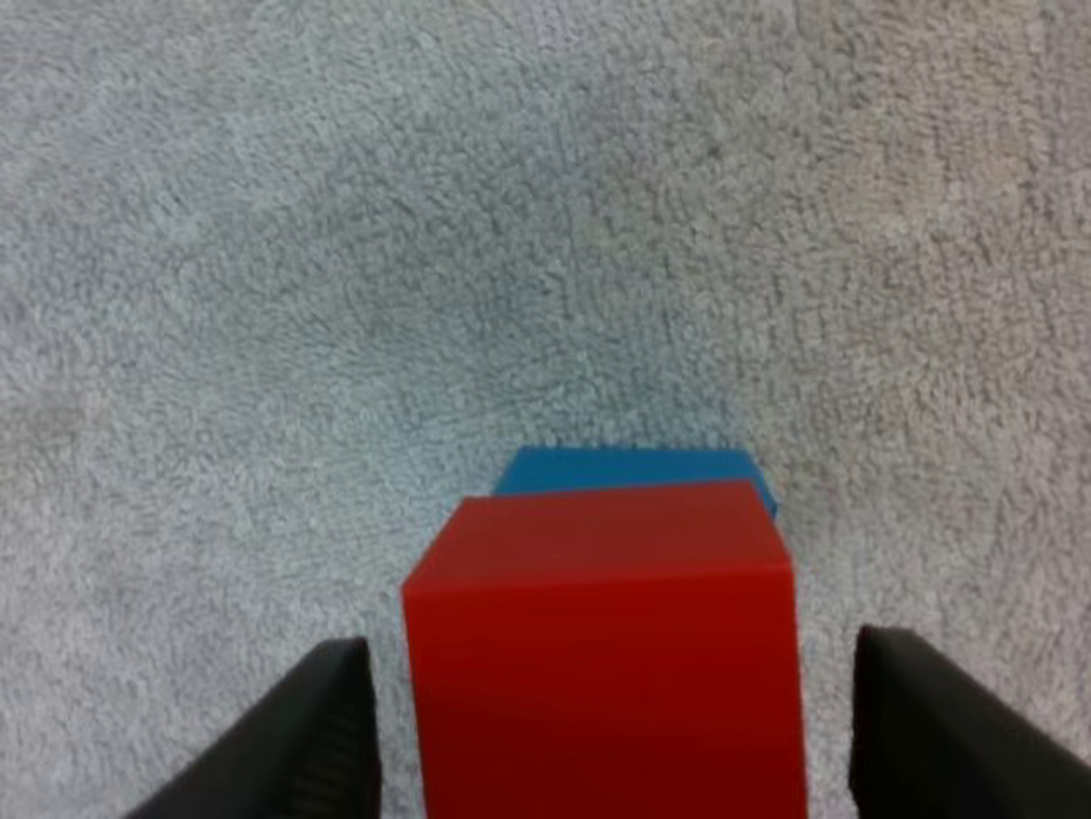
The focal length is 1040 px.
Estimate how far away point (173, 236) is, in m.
0.18
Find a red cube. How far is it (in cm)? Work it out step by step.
Position in the image: (604, 657)
Opposite edges: (413, 672), (794, 648)
Span in the image = √((794 − 413)² + (672 − 648)²) = 382 px
Real span ≈ 3.6 cm
Distance = focal length × real span ÷ span in the image = 1040 × 3.6 ÷ 382 = 9.8 cm
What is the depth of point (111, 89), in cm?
17.1
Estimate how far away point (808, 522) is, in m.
0.18
